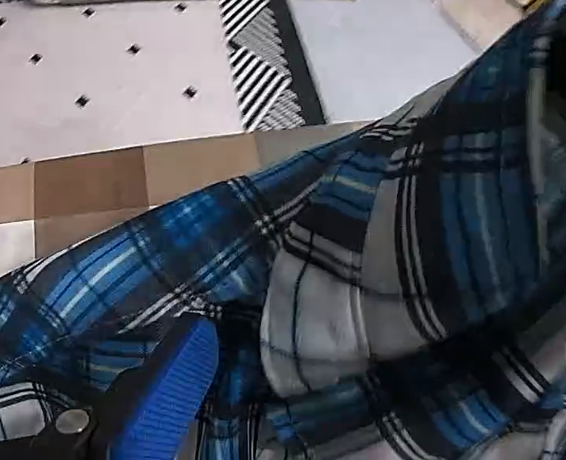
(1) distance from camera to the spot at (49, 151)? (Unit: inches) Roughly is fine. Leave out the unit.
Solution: 26
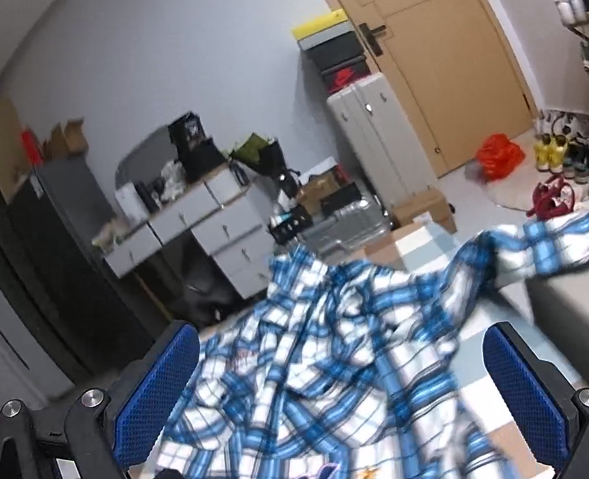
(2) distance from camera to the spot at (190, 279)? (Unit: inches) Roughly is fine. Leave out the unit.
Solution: 70
